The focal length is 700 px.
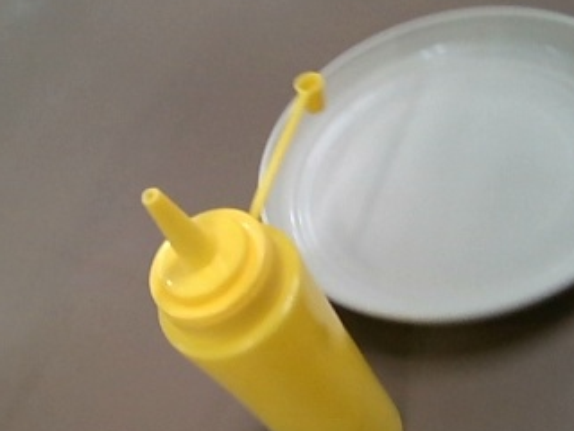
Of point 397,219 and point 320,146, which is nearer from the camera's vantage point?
point 397,219

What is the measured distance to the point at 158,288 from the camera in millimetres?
199

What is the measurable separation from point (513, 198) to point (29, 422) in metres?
0.28

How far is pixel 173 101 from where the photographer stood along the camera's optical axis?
499 millimetres

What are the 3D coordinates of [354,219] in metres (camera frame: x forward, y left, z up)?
(0.371, -0.035, -0.003)

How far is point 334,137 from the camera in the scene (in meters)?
0.41

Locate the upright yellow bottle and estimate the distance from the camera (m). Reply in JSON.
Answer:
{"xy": [273, 345], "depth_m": 0.195}

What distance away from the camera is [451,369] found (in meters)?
0.31

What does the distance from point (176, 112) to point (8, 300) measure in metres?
0.17

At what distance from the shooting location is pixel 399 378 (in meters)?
0.32

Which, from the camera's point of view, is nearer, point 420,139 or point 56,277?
point 420,139

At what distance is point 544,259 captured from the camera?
31.6cm

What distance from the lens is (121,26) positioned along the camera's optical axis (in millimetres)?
585

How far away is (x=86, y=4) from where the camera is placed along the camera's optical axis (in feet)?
2.06

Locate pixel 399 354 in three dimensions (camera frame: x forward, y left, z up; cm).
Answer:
(32.3, -5.1, -6.4)

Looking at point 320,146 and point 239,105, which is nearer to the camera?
point 320,146

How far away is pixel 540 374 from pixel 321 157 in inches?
6.60

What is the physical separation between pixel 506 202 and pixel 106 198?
25.5 cm
